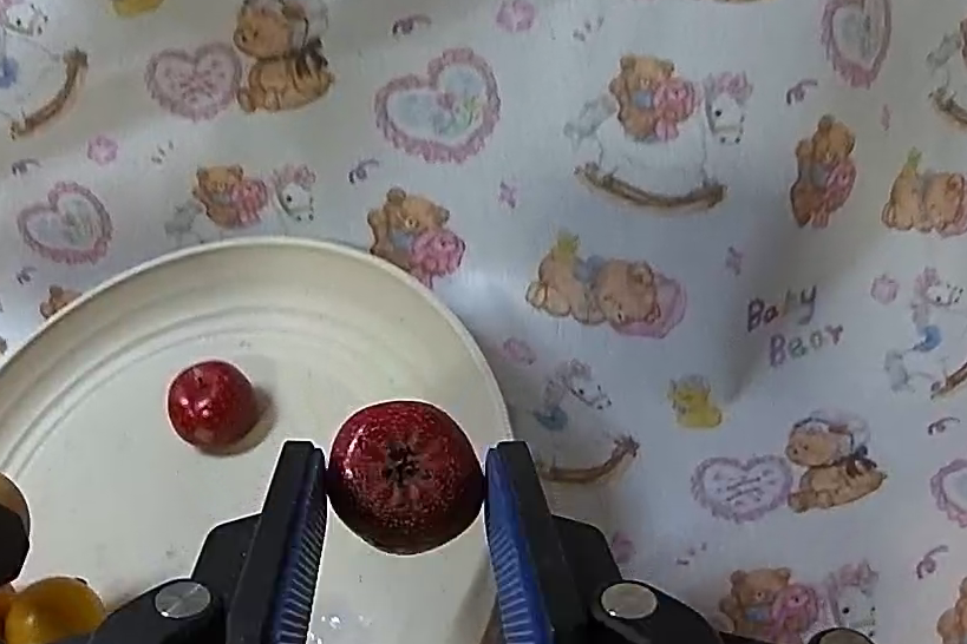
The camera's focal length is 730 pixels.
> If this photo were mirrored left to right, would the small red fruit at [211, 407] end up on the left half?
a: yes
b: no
b
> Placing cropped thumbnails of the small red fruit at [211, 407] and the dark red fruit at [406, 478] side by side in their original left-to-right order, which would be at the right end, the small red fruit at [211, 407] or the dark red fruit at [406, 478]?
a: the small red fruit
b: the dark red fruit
b
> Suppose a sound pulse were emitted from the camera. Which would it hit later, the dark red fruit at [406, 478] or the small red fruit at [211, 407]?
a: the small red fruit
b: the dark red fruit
a
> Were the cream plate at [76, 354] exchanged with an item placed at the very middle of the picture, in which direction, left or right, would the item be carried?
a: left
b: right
a
